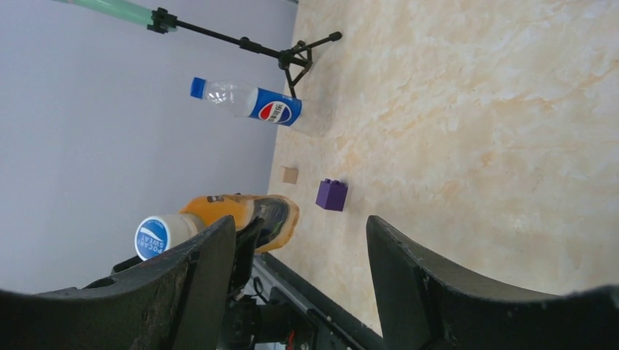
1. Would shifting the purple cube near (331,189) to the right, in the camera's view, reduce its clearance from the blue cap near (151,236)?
No.
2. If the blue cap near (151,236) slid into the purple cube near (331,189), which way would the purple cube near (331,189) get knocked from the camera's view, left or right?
Right.
